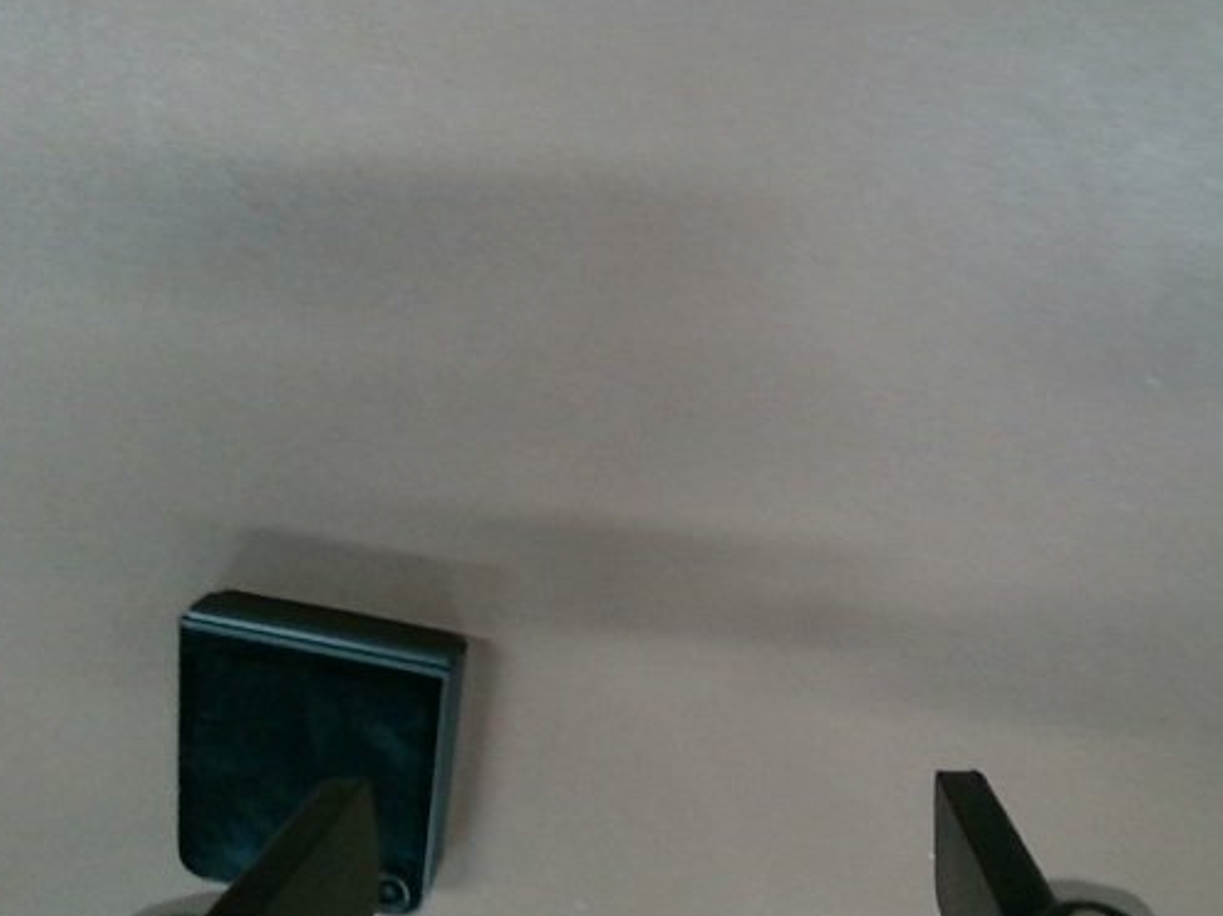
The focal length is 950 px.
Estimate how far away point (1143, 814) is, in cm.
25.9
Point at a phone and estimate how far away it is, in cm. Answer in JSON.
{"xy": [318, 740], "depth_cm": 24.9}
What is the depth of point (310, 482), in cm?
24.7
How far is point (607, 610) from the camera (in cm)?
25.2
